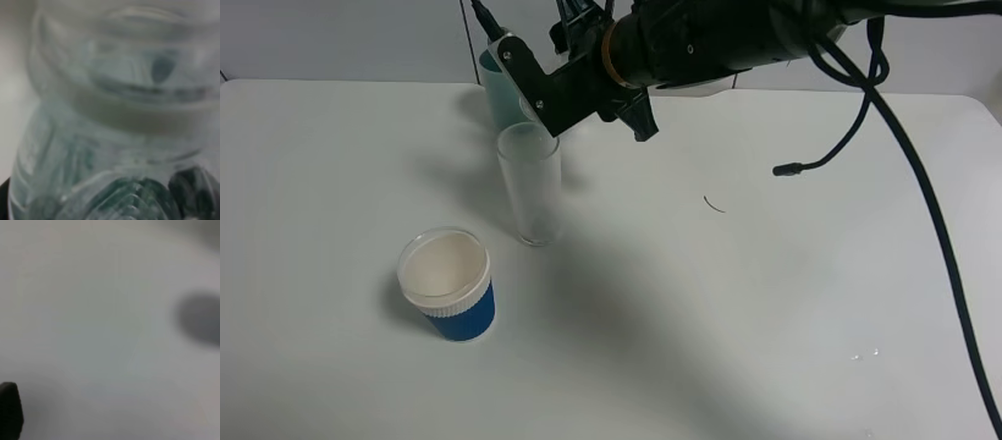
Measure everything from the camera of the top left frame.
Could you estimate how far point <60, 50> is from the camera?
236 millimeters
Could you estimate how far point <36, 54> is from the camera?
212 millimeters
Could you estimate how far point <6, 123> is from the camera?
233 millimeters
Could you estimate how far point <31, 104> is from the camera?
249 millimeters
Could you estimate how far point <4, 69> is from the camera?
203 millimeters
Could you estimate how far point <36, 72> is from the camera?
222 millimeters
